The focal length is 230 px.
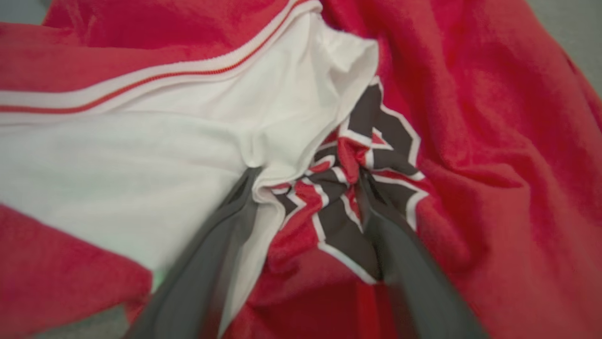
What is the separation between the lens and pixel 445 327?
2.03 inches

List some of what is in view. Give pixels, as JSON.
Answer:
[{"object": "garment", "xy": [471, 117]}]
